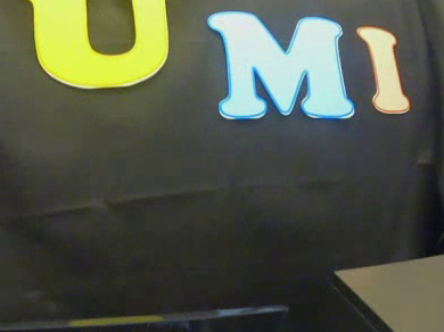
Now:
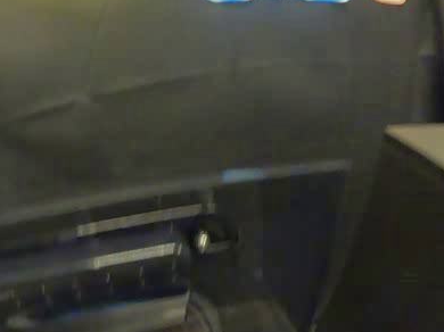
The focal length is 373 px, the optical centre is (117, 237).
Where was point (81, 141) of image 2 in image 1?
[92, 240]
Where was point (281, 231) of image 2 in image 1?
out of view
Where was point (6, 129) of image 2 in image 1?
[29, 221]
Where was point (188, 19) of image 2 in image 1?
[202, 135]
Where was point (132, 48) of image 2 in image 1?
[149, 161]
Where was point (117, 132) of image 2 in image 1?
[125, 235]
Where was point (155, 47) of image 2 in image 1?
[169, 162]
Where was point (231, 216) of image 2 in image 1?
out of view
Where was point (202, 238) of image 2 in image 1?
out of view
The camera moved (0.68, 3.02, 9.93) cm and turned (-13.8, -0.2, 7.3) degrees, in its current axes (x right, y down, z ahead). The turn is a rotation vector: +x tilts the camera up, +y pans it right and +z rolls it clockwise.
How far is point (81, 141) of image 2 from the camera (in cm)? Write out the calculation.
Same point in image 1: (92, 240)
Lens distortion: too large to triangulate
Depth by eye ~ 67.3 cm
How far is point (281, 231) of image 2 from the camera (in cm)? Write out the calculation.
Same point in image 1: out of view, so can't triangulate
Depth by eye ~ 24.6 cm
